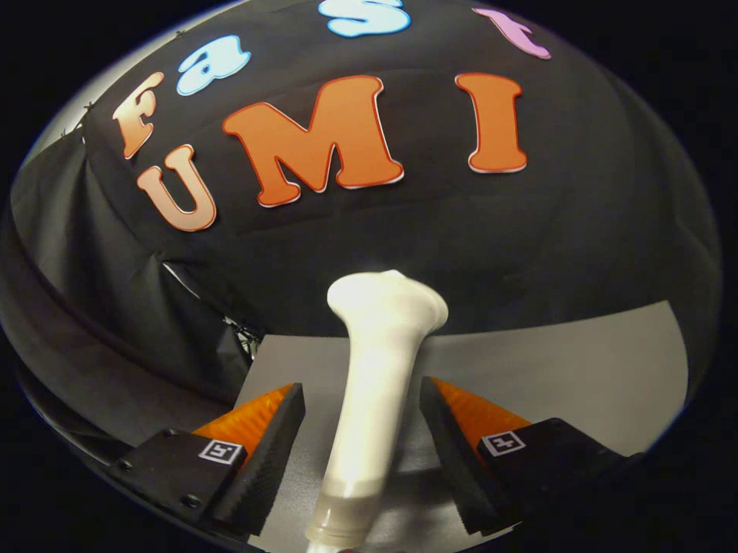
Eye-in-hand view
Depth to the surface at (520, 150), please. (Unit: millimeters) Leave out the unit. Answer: 471
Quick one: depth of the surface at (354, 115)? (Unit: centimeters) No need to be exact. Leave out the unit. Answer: 46
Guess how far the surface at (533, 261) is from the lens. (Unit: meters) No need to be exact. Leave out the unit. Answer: 0.73
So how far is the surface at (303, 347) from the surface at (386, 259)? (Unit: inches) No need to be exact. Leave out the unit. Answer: 21
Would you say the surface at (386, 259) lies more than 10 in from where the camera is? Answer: yes
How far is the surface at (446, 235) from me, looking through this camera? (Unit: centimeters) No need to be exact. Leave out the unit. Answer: 70
